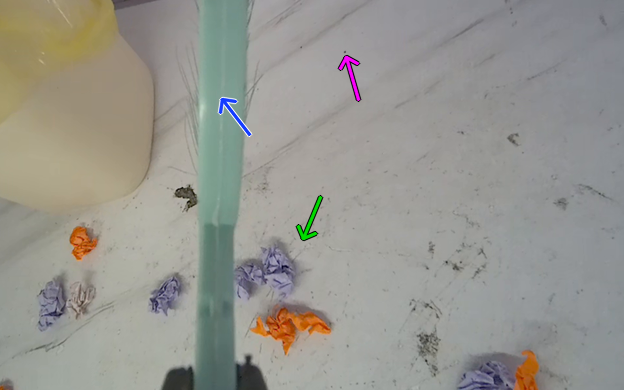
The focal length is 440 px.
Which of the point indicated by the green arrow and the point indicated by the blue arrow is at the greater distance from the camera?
That's the point indicated by the green arrow.
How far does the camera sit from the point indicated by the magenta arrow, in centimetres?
Close to 46.5 cm.
